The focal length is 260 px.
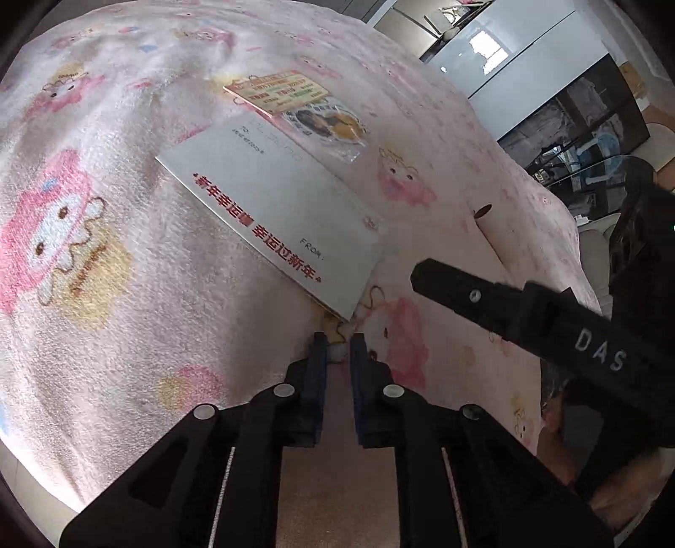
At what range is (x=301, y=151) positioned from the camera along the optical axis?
0.550 ft

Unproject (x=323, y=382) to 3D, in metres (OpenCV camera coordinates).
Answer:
(-0.004, 0.038, 0.087)

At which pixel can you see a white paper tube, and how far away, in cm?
(489,232), 35.2 cm

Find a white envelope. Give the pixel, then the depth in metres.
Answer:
[270, 219], 0.130 metres

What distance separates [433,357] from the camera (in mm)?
166

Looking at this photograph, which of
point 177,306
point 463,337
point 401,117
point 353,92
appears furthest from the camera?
point 401,117

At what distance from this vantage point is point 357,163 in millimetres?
204

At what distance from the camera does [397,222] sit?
0.669 ft

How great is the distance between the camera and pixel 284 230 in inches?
5.21

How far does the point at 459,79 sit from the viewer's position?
4.293 ft

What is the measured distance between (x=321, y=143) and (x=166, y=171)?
0.394ft

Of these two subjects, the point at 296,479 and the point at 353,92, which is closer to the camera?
the point at 296,479

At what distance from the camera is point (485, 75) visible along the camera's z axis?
1188 millimetres

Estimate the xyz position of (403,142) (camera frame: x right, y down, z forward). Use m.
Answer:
(0.084, -0.165, 0.286)

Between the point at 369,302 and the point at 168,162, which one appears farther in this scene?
the point at 369,302

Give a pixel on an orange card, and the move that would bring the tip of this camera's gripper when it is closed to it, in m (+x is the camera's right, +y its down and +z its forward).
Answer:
(274, 90), offset (-0.054, -0.198, 0.053)

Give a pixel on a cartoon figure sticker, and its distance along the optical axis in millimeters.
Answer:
(327,122), 201 millimeters

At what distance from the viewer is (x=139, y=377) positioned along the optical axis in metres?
0.07

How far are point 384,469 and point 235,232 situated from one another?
0.475 ft

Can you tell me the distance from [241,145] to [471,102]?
2021 mm

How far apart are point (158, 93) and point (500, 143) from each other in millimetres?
2179
